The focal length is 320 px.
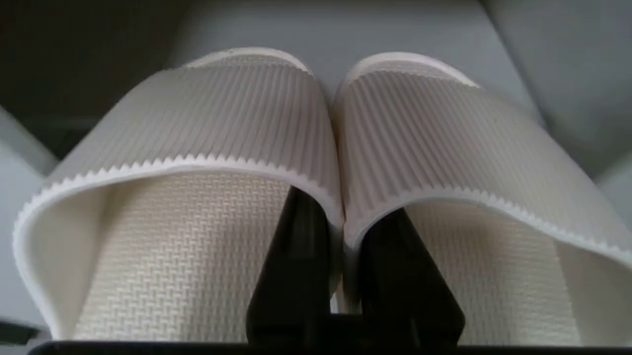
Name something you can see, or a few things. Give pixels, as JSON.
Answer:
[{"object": "white slippers", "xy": [197, 148]}]

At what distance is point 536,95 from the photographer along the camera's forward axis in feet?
1.311

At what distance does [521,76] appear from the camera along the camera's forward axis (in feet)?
1.238
